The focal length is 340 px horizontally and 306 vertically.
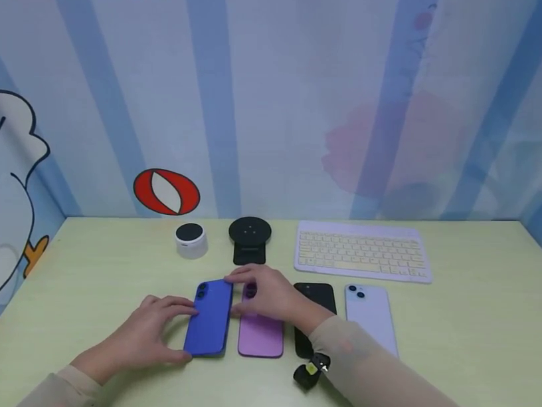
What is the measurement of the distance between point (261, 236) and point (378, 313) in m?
0.263

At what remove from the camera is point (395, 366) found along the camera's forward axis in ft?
1.339

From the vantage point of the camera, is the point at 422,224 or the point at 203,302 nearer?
the point at 203,302

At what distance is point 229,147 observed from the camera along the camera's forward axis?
64.1cm

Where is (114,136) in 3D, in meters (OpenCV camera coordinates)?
(-0.292, -0.137, 0.617)

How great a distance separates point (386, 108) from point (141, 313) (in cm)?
53.1

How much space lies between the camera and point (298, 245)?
70.3cm

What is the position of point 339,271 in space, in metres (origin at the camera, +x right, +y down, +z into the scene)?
(0.125, 0.139, 0.651)

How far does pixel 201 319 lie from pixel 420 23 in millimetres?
582

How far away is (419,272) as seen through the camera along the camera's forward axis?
0.656 metres

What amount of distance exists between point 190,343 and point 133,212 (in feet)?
1.211

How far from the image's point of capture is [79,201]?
735 millimetres

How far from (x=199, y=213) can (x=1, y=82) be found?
0.440 m

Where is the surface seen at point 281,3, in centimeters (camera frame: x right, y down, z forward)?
(1.4, -30.4, 48.5)

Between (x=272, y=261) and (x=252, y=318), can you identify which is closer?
(x=252, y=318)

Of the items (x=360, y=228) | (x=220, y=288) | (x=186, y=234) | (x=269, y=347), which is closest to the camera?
(x=269, y=347)

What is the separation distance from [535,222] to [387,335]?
43.0 cm

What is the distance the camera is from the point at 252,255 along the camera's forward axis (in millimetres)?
682

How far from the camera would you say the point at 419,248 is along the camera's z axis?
0.703 m

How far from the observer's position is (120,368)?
16.89 inches

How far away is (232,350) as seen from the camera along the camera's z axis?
1.732 ft

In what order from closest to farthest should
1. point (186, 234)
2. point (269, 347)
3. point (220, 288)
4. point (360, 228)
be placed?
point (269, 347) → point (220, 288) → point (186, 234) → point (360, 228)
